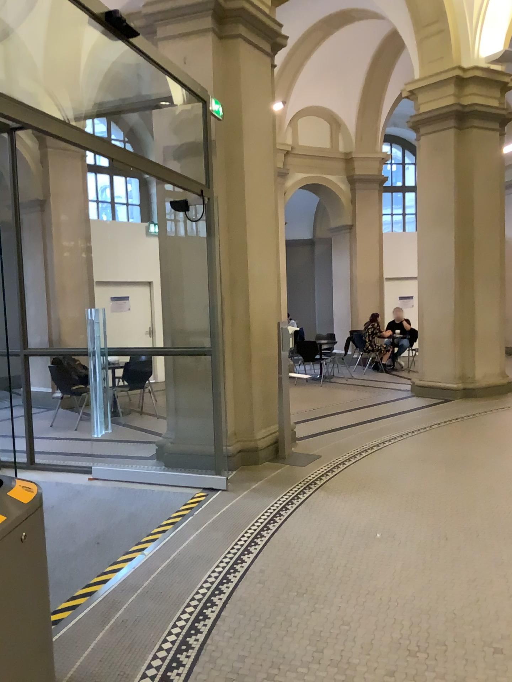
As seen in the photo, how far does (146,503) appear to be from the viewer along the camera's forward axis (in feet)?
14.3

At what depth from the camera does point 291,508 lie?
4.16 metres

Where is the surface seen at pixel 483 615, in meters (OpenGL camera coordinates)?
(1.08, -1.33, -2.72)

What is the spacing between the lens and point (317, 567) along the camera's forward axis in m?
3.25

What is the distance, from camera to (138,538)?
375 cm

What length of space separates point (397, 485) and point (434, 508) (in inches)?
21.3

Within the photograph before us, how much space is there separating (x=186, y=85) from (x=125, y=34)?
1.03 metres

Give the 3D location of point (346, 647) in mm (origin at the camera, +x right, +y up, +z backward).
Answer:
(399, -1374, -2523)

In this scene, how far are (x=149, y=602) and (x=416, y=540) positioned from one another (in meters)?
1.67

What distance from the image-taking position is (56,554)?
3523 mm

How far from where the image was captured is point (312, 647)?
2535 mm

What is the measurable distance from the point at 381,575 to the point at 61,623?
168 centimetres

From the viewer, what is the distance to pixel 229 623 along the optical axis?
2732 millimetres

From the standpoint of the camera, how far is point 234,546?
140 inches

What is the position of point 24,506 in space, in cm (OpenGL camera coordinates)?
(-68, -49, -164)

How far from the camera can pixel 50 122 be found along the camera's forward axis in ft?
9.21
